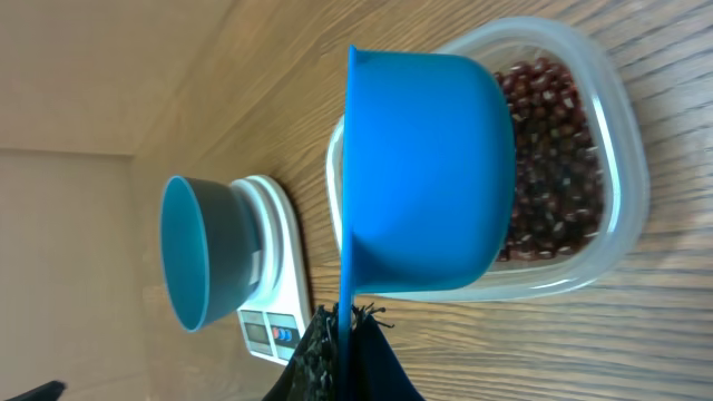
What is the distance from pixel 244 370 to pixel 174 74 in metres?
0.530

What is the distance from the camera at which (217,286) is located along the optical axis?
1.103 ft

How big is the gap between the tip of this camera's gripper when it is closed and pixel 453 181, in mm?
48

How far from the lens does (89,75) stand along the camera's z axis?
0.627 metres

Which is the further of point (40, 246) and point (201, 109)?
point (40, 246)

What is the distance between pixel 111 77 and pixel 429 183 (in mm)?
746

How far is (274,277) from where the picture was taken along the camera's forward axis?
385mm

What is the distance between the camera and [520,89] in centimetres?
16.9

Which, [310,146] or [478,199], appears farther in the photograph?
[310,146]

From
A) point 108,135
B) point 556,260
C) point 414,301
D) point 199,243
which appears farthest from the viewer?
point 108,135

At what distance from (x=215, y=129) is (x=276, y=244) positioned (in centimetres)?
28.5

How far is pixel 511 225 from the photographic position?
0.176 meters

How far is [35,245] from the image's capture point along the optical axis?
0.898 m

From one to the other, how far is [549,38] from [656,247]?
11.5cm

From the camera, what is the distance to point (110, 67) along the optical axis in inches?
24.24

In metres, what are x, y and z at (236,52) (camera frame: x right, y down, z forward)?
(-0.163, -0.204, 0.504)

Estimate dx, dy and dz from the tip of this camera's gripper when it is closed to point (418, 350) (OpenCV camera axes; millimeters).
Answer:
(51, 84, 188)

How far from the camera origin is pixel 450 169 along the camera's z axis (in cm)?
9.5

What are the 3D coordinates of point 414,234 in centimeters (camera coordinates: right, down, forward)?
(1.6, 0.9, 9.4)

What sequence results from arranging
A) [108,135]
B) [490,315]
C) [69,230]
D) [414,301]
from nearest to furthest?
1. [490,315]
2. [414,301]
3. [108,135]
4. [69,230]

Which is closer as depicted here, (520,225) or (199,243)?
(520,225)

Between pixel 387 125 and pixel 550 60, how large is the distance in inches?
4.22

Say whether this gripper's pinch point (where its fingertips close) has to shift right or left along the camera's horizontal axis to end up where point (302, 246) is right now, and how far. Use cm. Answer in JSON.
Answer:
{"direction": "left", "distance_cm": 5.6}

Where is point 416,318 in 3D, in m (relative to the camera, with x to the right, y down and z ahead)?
(0.049, 0.094, 0.283)

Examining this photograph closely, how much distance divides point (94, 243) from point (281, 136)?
86.0 centimetres

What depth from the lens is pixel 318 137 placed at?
1.212 feet

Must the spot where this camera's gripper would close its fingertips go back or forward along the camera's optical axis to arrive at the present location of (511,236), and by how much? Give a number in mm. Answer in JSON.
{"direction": "forward", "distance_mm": 81}
